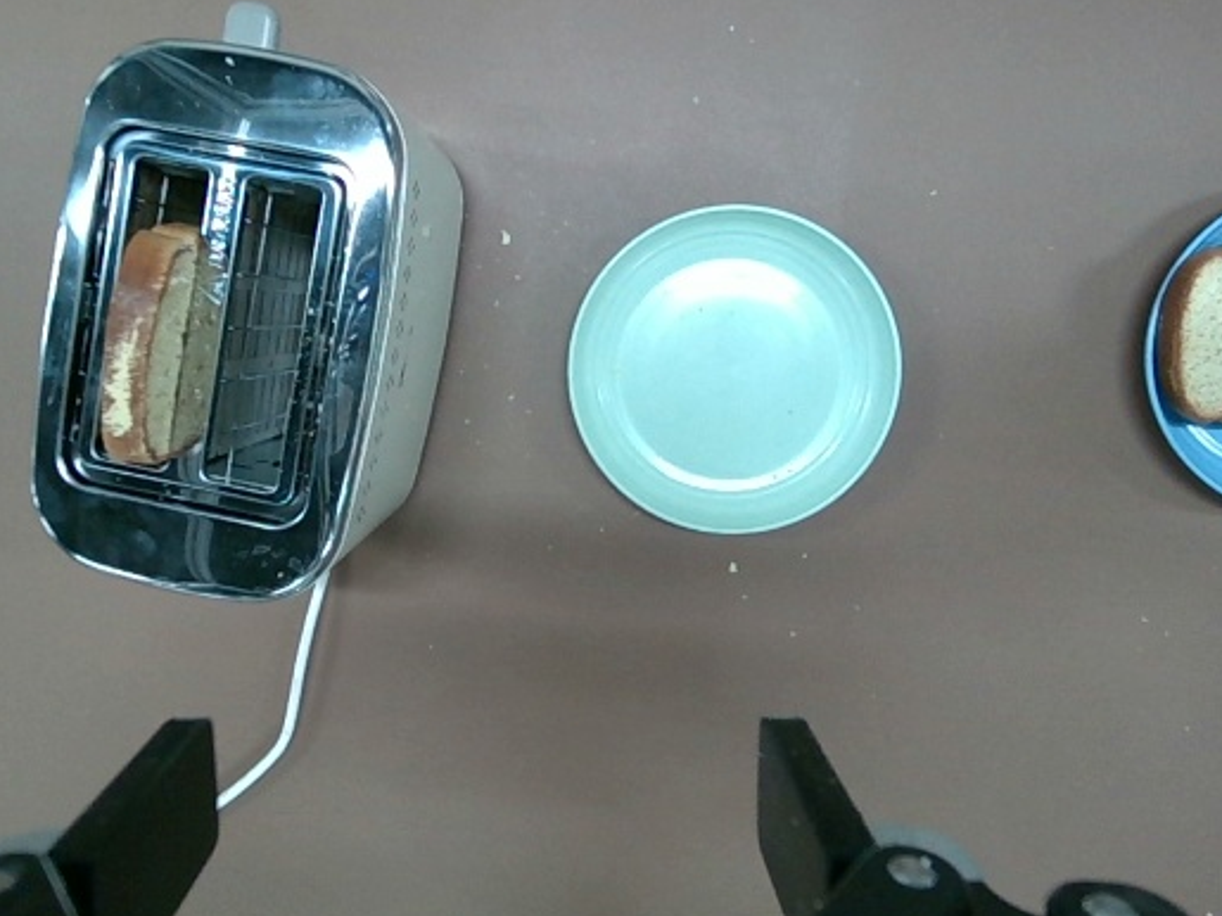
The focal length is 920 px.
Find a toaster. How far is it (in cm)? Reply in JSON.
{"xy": [321, 202], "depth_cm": 42.7}
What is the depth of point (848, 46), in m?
0.556
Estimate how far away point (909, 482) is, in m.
0.575
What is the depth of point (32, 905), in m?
0.099
